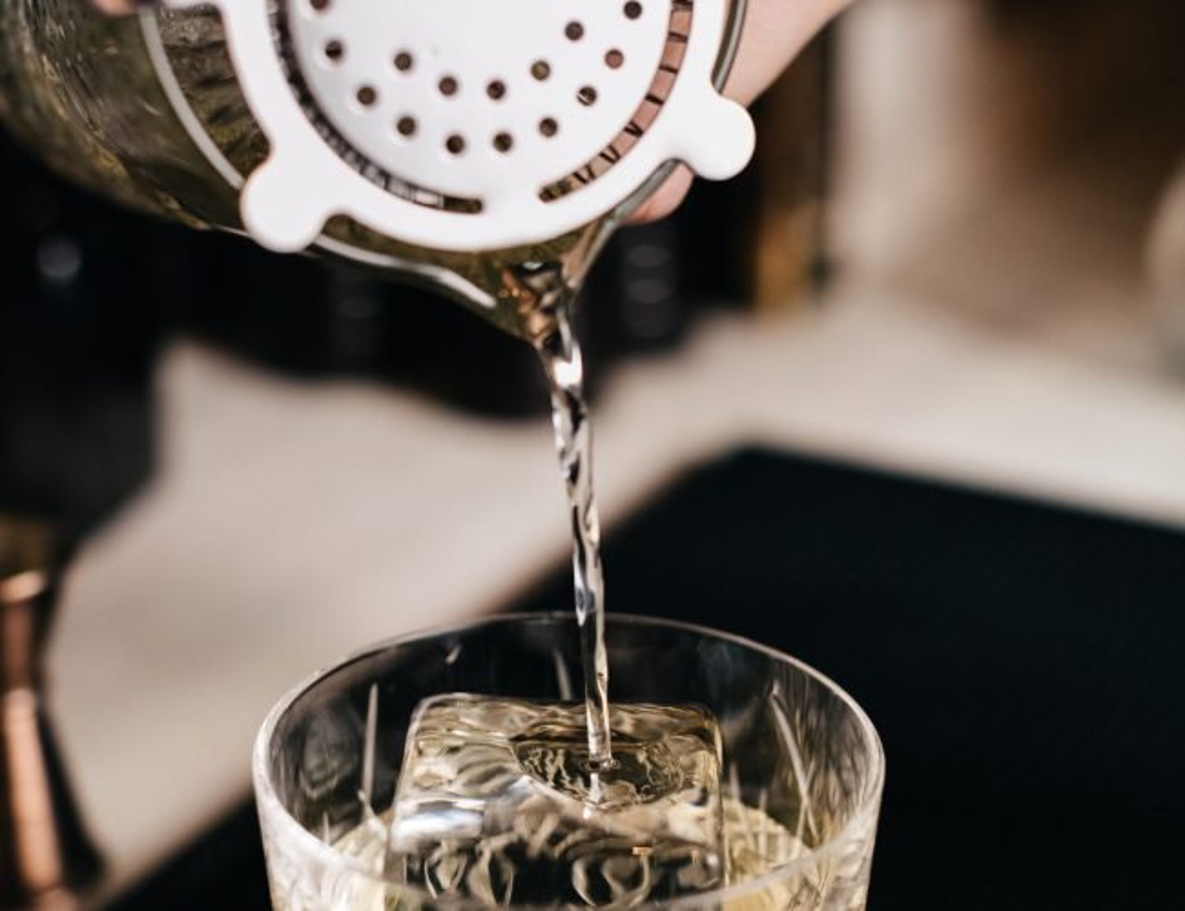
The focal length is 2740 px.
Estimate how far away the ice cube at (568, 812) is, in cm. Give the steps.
Edges: (394, 795), (723, 812)
Actual size ≈ 3.8 cm
Apparent size = √((723 − 394)² + (812 − 795)²) = 329 px
Distance from the camera = focal length × actual size ÷ apparent size = 2740 × 3.8 ÷ 329 = 31.6 cm
